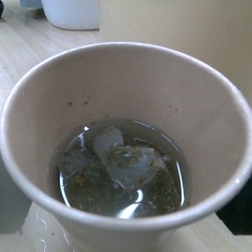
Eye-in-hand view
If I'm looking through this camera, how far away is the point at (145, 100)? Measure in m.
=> 0.11 meters.
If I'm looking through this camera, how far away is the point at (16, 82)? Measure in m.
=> 0.21 meters.
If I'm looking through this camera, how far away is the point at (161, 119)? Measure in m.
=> 0.11 meters.
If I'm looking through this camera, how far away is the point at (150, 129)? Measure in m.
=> 0.11 meters.
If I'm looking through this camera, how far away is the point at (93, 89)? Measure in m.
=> 0.10 meters.
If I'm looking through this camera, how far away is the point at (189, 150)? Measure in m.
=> 0.10 meters.
